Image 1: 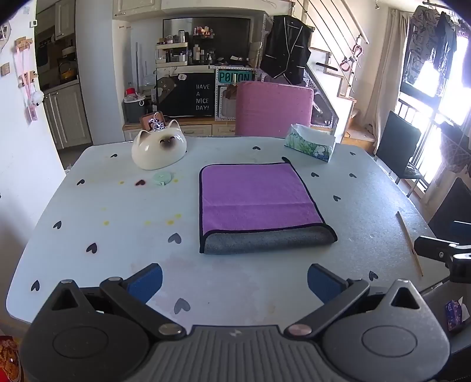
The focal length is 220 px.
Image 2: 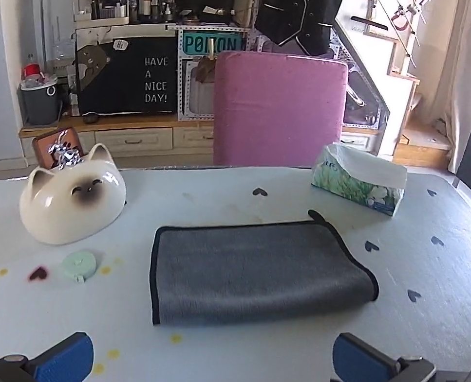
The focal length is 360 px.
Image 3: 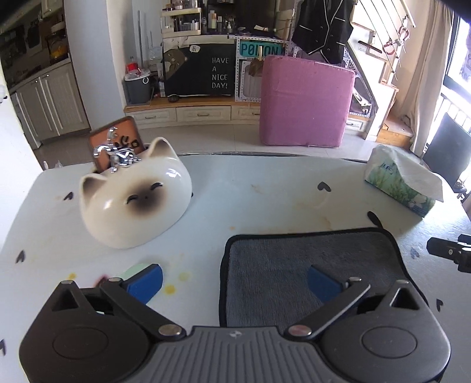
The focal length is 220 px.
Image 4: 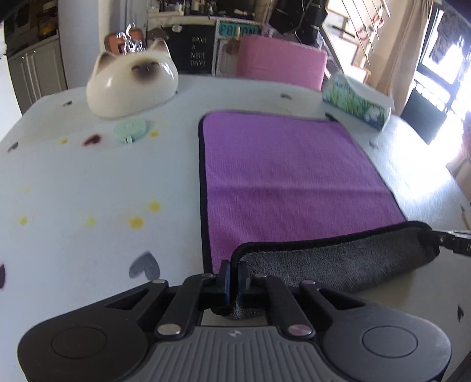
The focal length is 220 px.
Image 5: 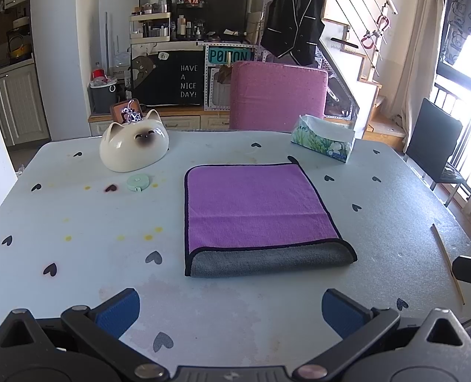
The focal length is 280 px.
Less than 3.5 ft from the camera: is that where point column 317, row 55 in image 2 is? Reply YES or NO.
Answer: NO.
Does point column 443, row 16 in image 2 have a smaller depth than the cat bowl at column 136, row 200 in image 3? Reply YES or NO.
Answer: NO.
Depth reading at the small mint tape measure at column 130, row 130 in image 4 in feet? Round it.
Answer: 1 ft.
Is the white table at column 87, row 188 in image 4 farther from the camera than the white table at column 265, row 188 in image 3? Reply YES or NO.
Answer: NO.
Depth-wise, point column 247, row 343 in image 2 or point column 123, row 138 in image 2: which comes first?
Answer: Point column 247, row 343 in image 2.
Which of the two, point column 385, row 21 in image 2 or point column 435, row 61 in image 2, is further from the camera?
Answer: Point column 435, row 61 in image 2.
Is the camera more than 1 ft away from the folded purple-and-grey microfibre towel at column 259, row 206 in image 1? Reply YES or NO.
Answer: YES.
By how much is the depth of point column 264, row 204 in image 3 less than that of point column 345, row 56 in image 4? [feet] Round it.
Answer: 4 ft.
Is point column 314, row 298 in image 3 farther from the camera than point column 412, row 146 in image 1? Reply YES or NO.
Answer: NO.
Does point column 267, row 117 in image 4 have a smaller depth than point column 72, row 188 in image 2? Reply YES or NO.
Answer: YES.
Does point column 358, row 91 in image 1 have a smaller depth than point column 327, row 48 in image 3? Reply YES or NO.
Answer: NO.
